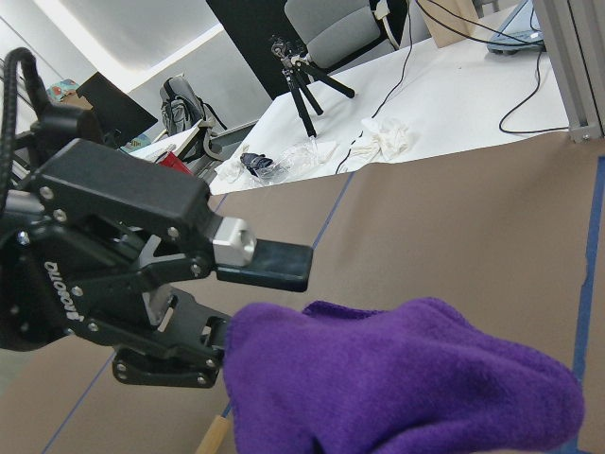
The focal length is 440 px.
pixel 117,214 distance from lens: 0.20 meters.
range to pixel 470,263: 0.52 meters.
camera-nearest of pixel 434,61 and pixel 474,191: Pixel 474,191.
Euclidean distance pixel 470,263 to pixel 470,345: 0.38 meters.
pixel 470,345 depth from viewpoint: 0.17 meters.
